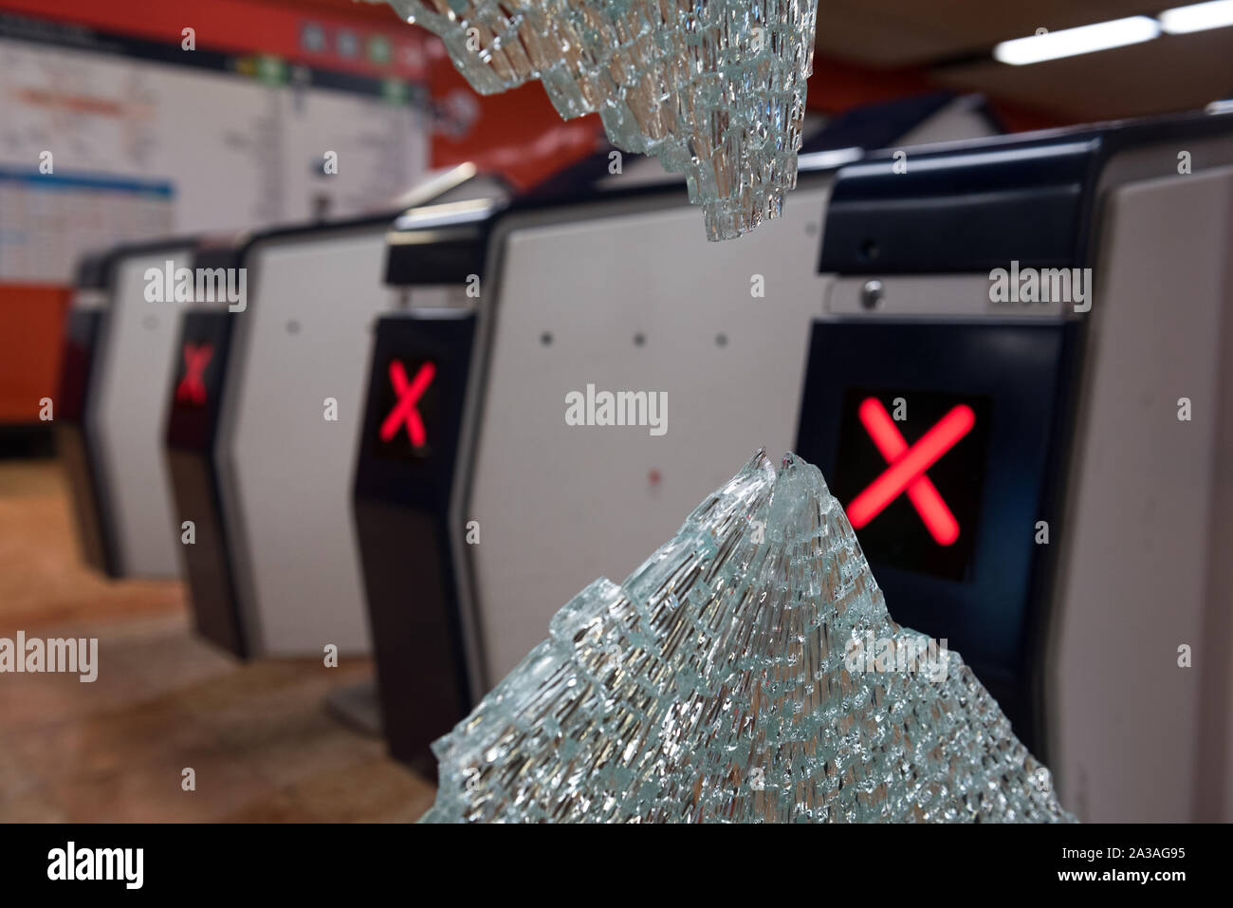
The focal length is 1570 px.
Check the length of the illuminated red x symbol at pixel (910, 469). 0.14 m
Check the length of the black display panel on gate at pixel (414, 522). 0.66 m
Depth reading at the illuminated red x symbol at pixel (910, 469)? 1.46 m
